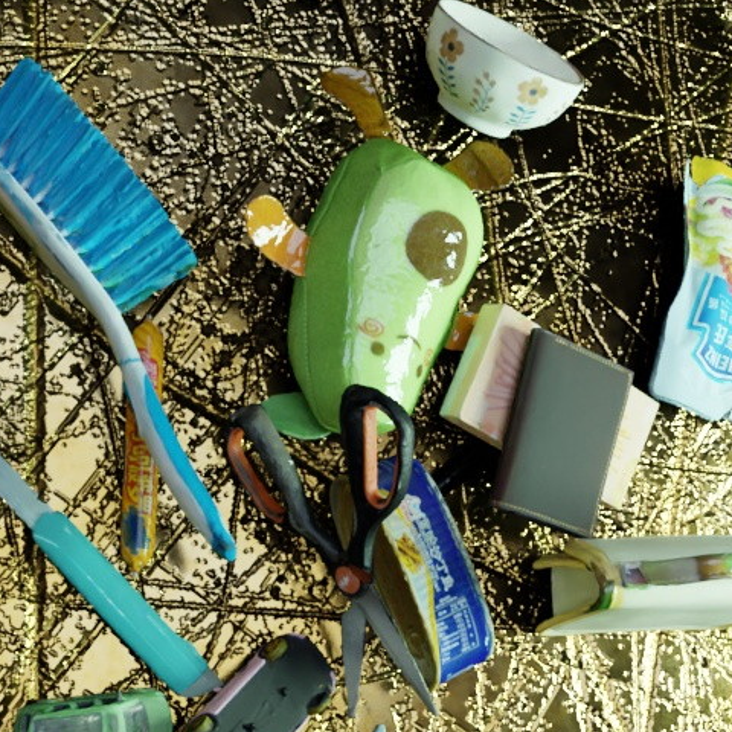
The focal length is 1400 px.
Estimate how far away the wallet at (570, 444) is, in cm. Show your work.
Edge pixels: (583, 348), (537, 522)
Actual size ≈ 12.0 cm
Size in pixels = √((583 - 537)² + (522 - 348)²) = 180 px
Depth = focal length · actual size / size in pixels = 1400 · 12.0 / 180 = 93.3 cm
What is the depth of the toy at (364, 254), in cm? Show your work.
Edge pixels: (336, 68), (336, 434)
Actual size ≈ 23.7 cm
Size in pixels = 434 - 68 = 366 px
Depth = focal length · actual size / size in pixels = 1400 · 23.7 / 366 = 90.7 cm
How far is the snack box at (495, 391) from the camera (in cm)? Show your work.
Edge pixels: (456, 329), (650, 429)
Actual size ≈ 14.9 cm
Size in pixels = √((650 - 456)² + (429 - 329)²) = 218 px
Depth = focal length · actual size / size in pixels = 1400 · 14.9 / 218 = 95.7 cm
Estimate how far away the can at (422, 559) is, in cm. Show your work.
Edge pixels: (342, 476), (446, 683)
Actual size ≈ 14.8 cm
Size in pixels = √((446 - 342)² + (683 - 476)²) = 232 px
Depth = focal length · actual size / size in pixels = 1400 · 14.8 / 232 = 89.3 cm
